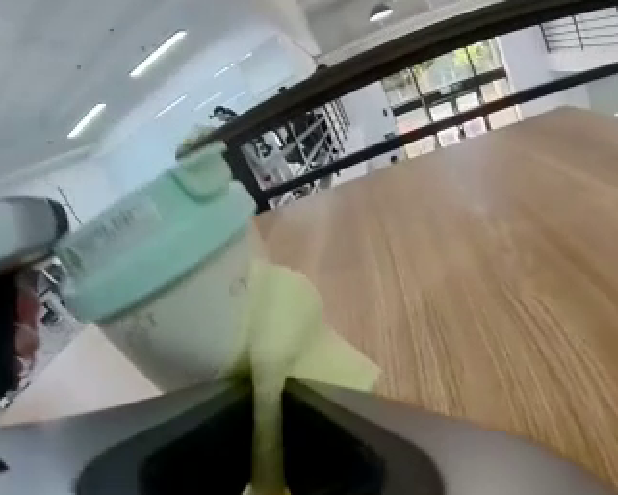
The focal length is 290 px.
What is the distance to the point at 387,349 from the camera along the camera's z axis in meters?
0.237

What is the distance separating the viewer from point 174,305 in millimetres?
92

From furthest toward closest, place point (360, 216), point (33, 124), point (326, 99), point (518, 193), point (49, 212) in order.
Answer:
point (33, 124), point (326, 99), point (360, 216), point (518, 193), point (49, 212)

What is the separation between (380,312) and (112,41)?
19.233 feet

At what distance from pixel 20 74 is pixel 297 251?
17.626 feet

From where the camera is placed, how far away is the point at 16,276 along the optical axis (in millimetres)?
94

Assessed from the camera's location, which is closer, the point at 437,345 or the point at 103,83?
the point at 437,345

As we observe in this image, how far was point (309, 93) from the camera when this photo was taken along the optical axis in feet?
2.257

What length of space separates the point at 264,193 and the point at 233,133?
199mm

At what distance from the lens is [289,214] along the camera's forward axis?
65.7 cm

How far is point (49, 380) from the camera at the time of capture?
1.426 ft

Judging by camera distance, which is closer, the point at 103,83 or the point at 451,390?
the point at 451,390

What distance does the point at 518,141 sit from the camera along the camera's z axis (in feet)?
1.543

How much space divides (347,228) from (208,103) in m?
5.498

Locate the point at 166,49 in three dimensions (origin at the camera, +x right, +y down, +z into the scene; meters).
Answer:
(-2.090, -3.027, 3.509)

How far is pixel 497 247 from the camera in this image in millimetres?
279

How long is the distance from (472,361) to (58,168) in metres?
6.950

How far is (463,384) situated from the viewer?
0.184 metres

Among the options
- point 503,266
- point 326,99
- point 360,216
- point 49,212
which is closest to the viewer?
point 49,212

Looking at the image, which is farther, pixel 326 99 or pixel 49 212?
pixel 326 99

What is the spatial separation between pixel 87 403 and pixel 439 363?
0.469 meters

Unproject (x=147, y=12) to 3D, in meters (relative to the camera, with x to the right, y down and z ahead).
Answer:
(-2.510, -3.826, 3.410)

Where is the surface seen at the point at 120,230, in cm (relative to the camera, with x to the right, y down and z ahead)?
(-6.5, -0.6, 8.7)
